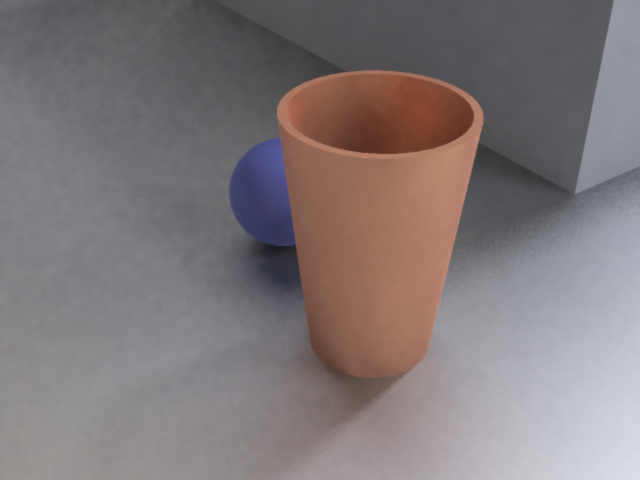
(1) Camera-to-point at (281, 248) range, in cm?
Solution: 36.6
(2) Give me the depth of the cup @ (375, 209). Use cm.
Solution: 24.8
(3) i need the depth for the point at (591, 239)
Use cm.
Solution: 37.3
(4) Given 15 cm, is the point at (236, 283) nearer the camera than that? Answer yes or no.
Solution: No
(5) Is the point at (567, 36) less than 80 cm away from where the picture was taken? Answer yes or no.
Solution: Yes
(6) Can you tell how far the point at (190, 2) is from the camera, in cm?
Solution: 65.4
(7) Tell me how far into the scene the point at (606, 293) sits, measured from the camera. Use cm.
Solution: 33.9
